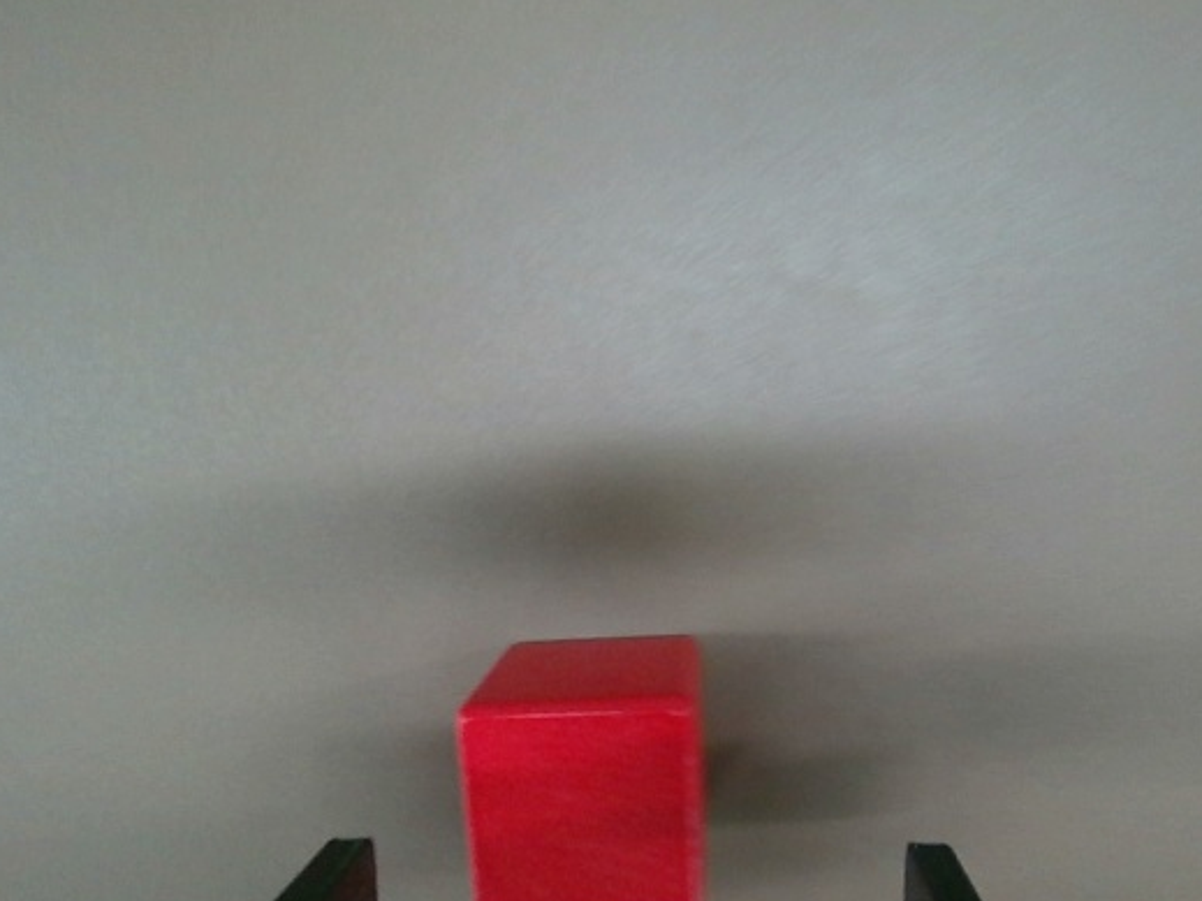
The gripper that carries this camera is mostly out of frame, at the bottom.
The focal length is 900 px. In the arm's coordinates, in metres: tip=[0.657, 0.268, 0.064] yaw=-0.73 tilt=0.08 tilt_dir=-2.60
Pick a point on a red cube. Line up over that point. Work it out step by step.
Red cube: at (584, 777)
Where the gripper would land: (655, 791)
Gap right in the image ≈ -0.015 m
Gap up in the image ≈ 0.003 m
Image right, in the arm's axes = (cos(yaw), sin(yaw)) = (cos(-0.73), sin(-0.73)) = (0.745, -0.667)
Image up, in the arm's axes = (-sin(yaw), cos(yaw)) = (0.667, 0.745)
Move = gap right * image right + gap up * image up = -0.015 * (0.745, -0.667) + 0.003 * (0.667, 0.745) = (-0.009, 0.012) m
Goal = tip + move = (0.657, 0.268) + (-0.009, 0.012) = (0.648, 0.280) m
Length of the move = sqrt((-0.009)^2 + 0.012^2) = 0.015 m
Already lined up (within 0.02 m)? 0.015 < 0.02, so yes
